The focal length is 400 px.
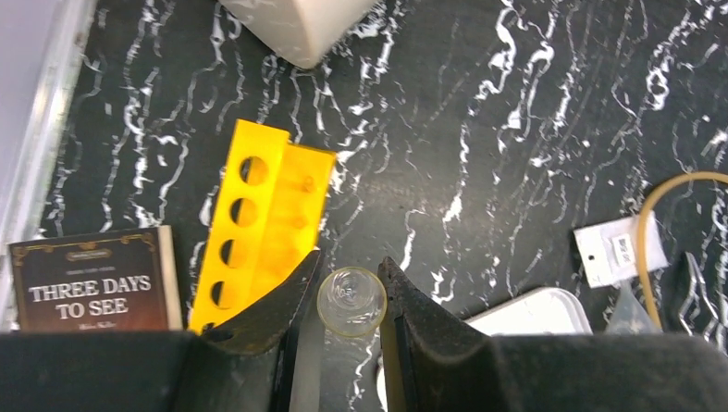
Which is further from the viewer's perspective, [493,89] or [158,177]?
[493,89]

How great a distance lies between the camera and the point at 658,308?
0.418 metres

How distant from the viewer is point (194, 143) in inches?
14.93

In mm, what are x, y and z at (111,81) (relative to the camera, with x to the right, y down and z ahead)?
(-239, -118, 373)

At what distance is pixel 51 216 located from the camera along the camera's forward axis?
14.45 inches

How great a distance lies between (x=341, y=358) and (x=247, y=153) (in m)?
0.222

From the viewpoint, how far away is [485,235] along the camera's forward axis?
403 mm

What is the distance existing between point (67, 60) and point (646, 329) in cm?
64.1

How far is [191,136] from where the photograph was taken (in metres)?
0.379

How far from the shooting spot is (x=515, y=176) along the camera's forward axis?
0.406 m

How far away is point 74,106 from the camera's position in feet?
1.213

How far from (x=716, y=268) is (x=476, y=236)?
265 millimetres

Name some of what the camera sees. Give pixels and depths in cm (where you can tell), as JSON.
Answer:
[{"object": "marble table", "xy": [529, 127], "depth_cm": 40.8}, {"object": "glass tube", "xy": [351, 300]}]

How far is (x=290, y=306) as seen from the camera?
0.302 ft

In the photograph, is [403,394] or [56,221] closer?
[403,394]

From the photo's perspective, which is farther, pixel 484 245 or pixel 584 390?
pixel 484 245

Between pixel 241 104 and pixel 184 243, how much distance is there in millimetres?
145

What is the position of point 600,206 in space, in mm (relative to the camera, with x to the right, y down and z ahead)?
(245, 0, 414)
